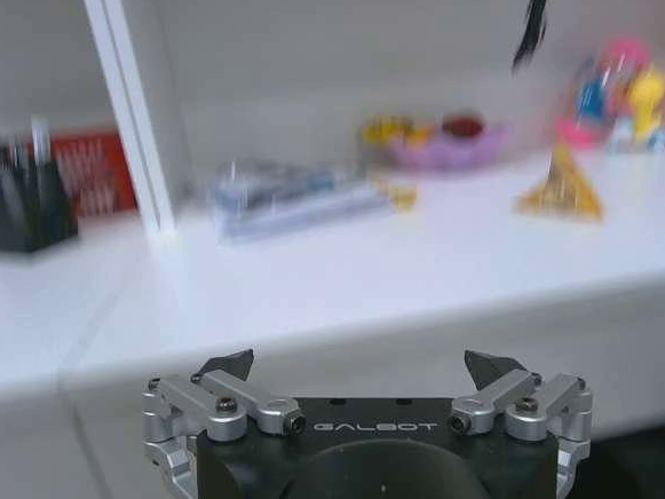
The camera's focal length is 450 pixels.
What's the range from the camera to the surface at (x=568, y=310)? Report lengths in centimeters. 32.7
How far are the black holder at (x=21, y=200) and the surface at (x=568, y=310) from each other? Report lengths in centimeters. 53.9
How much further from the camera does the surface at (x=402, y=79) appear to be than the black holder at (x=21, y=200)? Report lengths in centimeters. 27.1
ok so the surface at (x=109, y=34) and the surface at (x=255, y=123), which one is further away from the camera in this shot surface at (x=255, y=123)
